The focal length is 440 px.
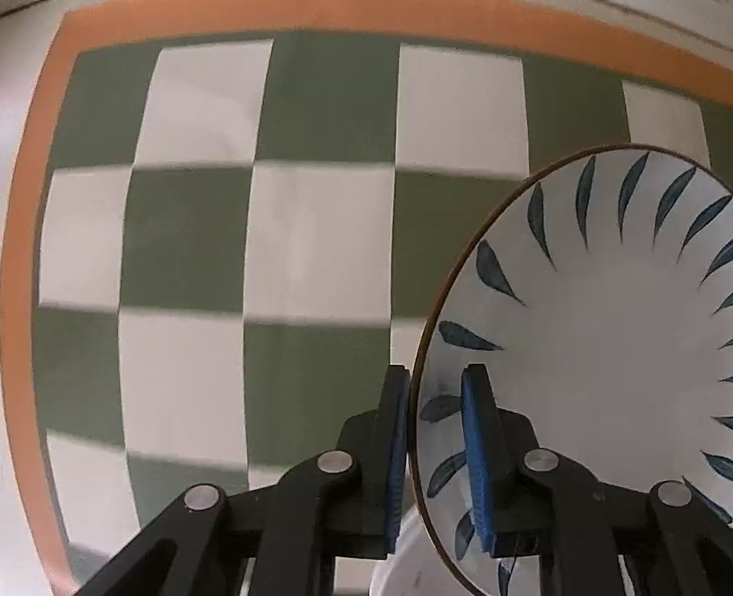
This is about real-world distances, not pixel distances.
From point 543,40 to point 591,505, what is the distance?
0.900 feet

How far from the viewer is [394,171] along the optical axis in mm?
223

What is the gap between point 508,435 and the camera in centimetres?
8.6

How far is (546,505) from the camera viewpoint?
2.62 inches

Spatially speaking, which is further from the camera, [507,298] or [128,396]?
[128,396]

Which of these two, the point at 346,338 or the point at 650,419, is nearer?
the point at 650,419

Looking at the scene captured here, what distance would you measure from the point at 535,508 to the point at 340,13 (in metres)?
0.267

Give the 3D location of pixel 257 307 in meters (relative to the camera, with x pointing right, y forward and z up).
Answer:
(-0.056, 0.219, -0.006)

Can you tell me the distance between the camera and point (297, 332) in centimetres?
21.9

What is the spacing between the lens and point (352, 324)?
0.220m

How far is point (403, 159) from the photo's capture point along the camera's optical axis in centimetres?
22.3

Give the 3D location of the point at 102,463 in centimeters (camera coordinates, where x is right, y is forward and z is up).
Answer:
(-16.1, 21.3, -10.1)

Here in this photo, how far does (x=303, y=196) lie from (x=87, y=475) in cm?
21.5

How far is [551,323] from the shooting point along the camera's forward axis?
136mm

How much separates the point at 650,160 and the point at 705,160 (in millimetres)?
187

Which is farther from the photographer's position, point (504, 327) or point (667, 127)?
point (667, 127)

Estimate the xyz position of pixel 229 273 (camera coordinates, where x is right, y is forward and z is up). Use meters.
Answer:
(-0.072, 0.219, 0.011)

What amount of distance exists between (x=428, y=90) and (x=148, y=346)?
211 millimetres

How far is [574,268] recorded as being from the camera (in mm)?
134

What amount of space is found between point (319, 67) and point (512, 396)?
0.201 m

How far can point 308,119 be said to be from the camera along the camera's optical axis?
0.222 meters
